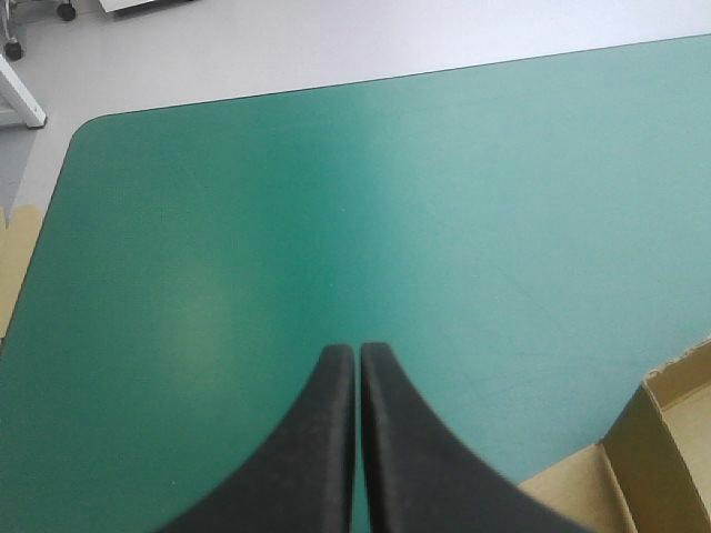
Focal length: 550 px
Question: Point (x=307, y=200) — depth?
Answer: 43.1 cm

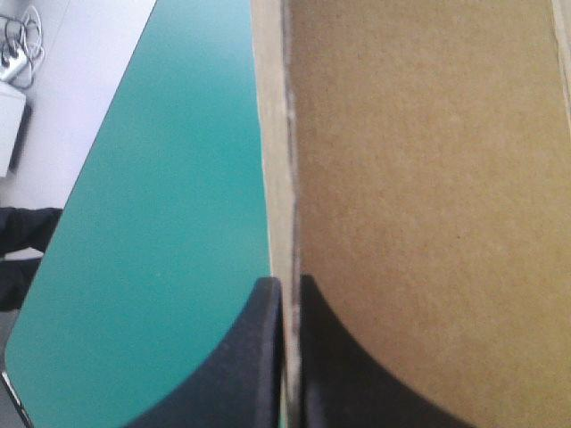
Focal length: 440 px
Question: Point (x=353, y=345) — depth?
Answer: 8.2 cm

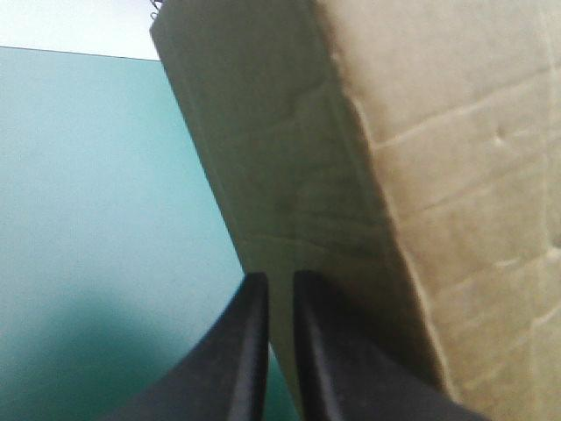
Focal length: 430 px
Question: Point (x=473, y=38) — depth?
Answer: 8.5 cm

